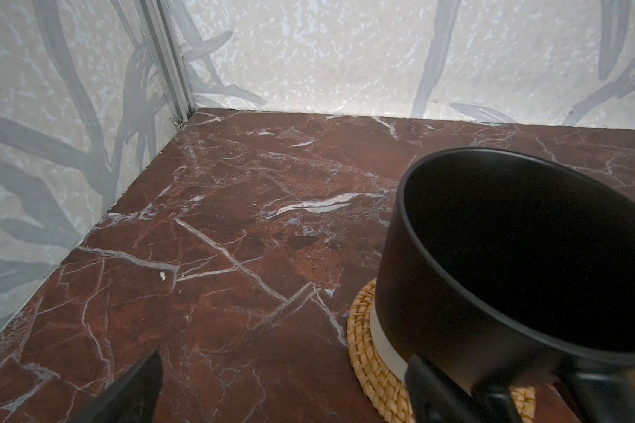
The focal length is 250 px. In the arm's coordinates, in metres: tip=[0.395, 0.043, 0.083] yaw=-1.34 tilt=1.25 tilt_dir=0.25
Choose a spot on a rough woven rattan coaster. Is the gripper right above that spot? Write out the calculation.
Rough woven rattan coaster: at (386, 391)
Where the gripper would land: (288, 416)
Offset right in the picture ≈ 0.058 m
Offset up in the picture ≈ 0.010 m
Picture right, in the arm's axes = (cos(yaw), sin(yaw)) = (cos(-1.34), sin(-1.34)) = (0.229, -0.973)
Picture up, in the arm's axes = (-sin(yaw), cos(yaw)) = (0.973, 0.229)
Move = offset right × picture right + offset up × picture up = 0.058 × (0.229, -0.973) + 0.010 × (0.973, 0.229) = (0.023, -0.054) m
New position = tip + move = (0.395, 0.043) + (0.023, -0.054) = (0.418, -0.011) m
Length of the move = √(0.023² + (-0.054)²) = 0.059 m
Lined up (within 0.02 m)? 0.059 ≥ 0.02, so no
